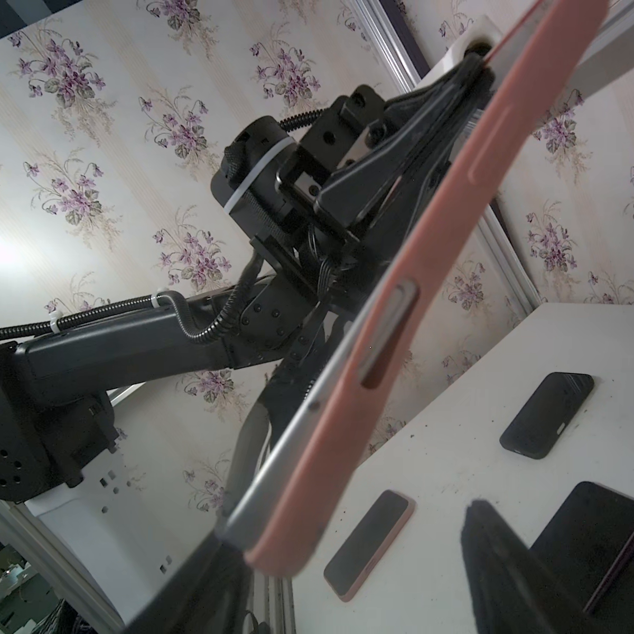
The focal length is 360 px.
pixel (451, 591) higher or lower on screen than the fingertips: Lower.
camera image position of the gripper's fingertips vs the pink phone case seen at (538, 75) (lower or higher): Lower.
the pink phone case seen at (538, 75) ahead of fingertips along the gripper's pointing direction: 2.5cm.
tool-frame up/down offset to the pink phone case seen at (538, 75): 9.6cm up.
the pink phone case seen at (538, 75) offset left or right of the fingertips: 3.9cm right.
